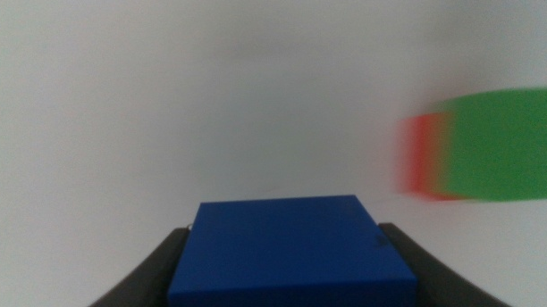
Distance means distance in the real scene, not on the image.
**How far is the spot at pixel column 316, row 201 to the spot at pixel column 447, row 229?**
0.181 metres

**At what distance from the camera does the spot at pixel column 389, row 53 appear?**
0.268 metres

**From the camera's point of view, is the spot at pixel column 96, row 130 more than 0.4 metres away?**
no

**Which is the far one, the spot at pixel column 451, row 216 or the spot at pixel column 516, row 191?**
the spot at pixel column 451, row 216

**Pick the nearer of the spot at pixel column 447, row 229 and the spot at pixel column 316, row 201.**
the spot at pixel column 316, row 201

